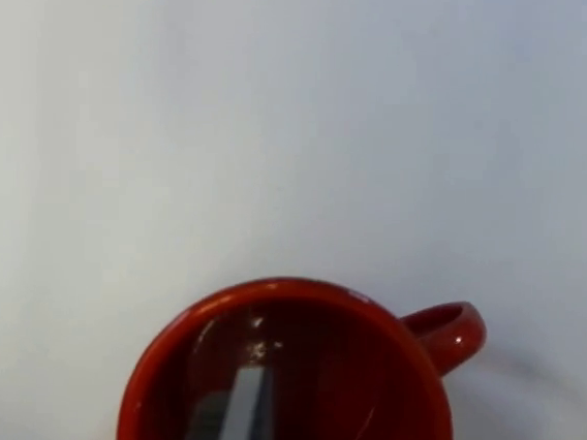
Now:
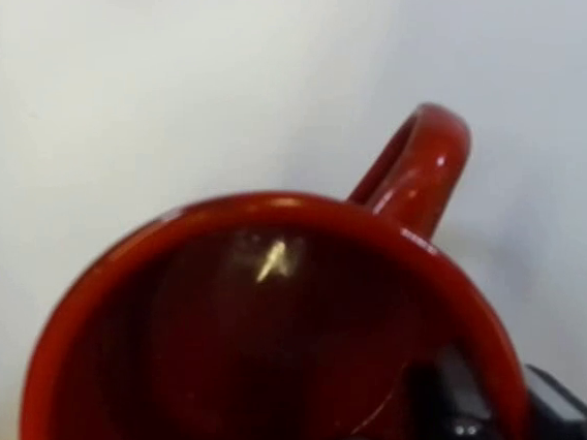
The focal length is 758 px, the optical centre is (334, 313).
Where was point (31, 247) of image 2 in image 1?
[98, 436]
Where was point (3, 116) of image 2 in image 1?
[61, 349]
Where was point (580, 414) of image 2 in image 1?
on the gripper
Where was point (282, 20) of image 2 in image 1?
[243, 239]
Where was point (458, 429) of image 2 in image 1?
on the gripper
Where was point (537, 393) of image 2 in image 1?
on the gripper
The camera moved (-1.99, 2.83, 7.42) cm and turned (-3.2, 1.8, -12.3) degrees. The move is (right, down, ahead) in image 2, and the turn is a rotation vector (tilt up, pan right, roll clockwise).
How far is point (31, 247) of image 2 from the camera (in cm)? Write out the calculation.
Match in image 1: (98, 436)
Lens distortion: small
With the camera's turn undone = (98, 436) rotated by (3.2, -1.8, 12.3) degrees = (57, 339)
Shift in y = 339 - 247 = 92 px
Pixels from centre = 339 - 313 = 26 px
Depth = (focal length * move down - pixels from centre * move ahead) / shift = (758 * 2.83 - 26 * 7.42) / 92 = (2145.14 - 192.92) / 92 = 1952.22 / 92 = 21.2 cm
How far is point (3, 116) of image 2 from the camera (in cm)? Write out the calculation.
Match in image 1: (61, 349)
Lens distortion: small
With the camera's turn undone = (61, 349) rotated by (3.2, -1.8, 12.3) degrees = (37, 245)
Shift in y = 245 - 116 = 129 px
Pixels from centre = 245 - 313 = -68 px
Depth = (focal length * move down - pixels from centre * move ahead) / shift = (758 * 2.83 - (-68) * 7.42) / 129 = (2145.14 - (-504.56)) / 129 = 2649.7 / 129 = 20.5 cm
